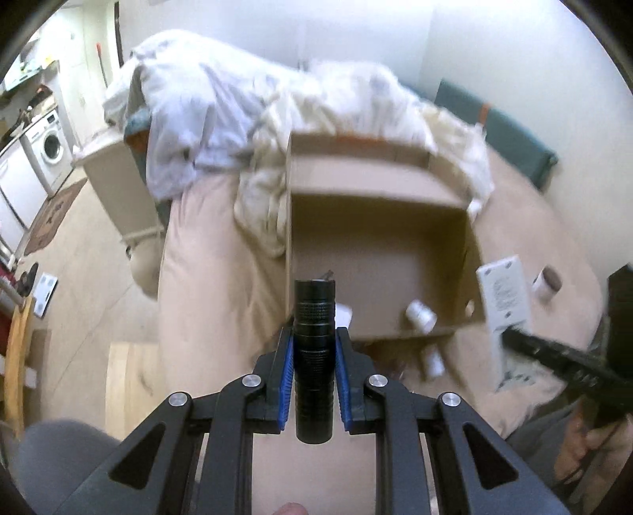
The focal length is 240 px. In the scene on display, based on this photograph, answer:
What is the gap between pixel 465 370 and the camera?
31.0 cm

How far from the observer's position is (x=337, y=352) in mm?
100

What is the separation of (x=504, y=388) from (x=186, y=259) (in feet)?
1.622

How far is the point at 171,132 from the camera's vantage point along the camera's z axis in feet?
1.206

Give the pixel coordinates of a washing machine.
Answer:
(49, 145)

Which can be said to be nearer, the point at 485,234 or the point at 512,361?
the point at 512,361

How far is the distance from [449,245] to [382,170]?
7.03 inches

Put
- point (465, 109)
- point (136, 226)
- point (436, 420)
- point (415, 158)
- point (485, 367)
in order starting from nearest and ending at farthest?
point (436, 420) < point (485, 367) < point (415, 158) < point (136, 226) < point (465, 109)

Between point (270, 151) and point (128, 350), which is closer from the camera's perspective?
point (270, 151)

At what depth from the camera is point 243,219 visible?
1.419 feet

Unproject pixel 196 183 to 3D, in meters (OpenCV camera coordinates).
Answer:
(-0.284, -0.208, 0.517)

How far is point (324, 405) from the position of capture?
106 mm

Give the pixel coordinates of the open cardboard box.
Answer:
(379, 254)

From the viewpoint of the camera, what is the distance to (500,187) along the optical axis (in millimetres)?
662

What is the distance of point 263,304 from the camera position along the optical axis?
35.9cm

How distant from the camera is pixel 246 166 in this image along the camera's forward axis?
568mm

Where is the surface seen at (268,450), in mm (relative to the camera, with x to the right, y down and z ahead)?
(-56, 226, 240)

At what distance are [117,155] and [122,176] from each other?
85 millimetres

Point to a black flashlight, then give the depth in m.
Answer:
(314, 349), 0.104 m

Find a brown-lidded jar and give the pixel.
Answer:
(548, 282)

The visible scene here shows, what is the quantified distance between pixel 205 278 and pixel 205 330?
0.093 metres
